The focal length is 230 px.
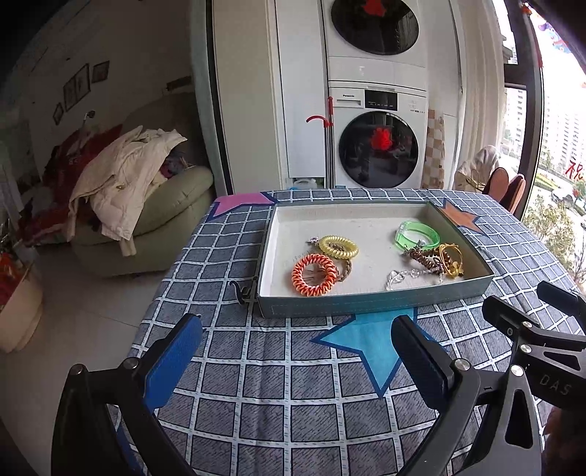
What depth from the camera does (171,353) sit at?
7.6cm

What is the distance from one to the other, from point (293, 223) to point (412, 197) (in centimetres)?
29.2

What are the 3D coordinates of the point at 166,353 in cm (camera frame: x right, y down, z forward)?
(-5.1, 4.0, 7.2)

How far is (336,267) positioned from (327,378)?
0.145 m

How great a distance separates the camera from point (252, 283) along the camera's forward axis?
27.8 centimetres

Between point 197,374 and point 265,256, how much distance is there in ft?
0.510

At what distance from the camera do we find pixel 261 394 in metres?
0.166

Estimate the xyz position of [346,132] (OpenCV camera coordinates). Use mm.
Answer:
(289, -667, 1130)

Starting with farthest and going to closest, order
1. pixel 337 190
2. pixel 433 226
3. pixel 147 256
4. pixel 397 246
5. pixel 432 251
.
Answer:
pixel 147 256, pixel 337 190, pixel 433 226, pixel 397 246, pixel 432 251

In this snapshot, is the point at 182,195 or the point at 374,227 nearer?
the point at 374,227

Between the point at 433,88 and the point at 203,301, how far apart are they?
166.8 centimetres

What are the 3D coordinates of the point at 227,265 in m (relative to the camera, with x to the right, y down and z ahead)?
(-0.098, 0.022, 0.314)

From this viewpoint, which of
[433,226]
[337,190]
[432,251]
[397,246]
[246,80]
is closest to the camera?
[432,251]

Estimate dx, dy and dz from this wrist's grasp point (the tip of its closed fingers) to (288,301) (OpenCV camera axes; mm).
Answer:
(-6, 14, 83)

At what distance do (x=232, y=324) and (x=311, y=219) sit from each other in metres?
0.230

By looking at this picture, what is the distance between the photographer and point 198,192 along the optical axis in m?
0.919

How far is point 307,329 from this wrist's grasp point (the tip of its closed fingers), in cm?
10.2

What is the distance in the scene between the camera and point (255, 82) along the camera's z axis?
0.789 metres

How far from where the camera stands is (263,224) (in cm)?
40.0

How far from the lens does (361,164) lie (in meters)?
1.231

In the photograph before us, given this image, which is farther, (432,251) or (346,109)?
(346,109)

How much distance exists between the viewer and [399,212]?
14.94 inches

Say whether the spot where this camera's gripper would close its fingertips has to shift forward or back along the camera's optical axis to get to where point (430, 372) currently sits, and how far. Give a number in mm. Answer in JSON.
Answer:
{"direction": "back", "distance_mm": 66}

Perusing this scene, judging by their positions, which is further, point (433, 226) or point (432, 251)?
point (433, 226)

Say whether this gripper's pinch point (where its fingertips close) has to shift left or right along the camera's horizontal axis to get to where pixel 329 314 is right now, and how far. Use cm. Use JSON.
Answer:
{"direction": "right", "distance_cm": 3.6}

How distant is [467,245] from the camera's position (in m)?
0.261

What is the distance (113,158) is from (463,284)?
124.2cm
